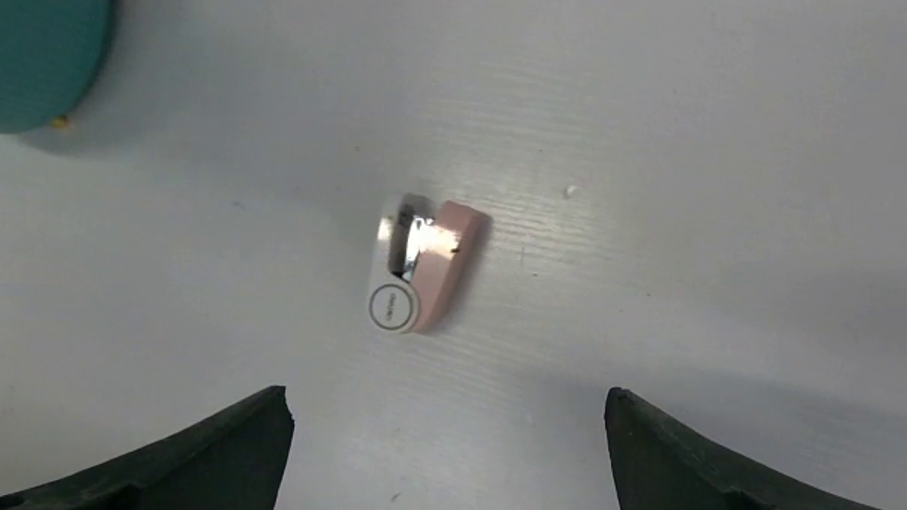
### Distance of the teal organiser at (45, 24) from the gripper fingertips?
11.2 in

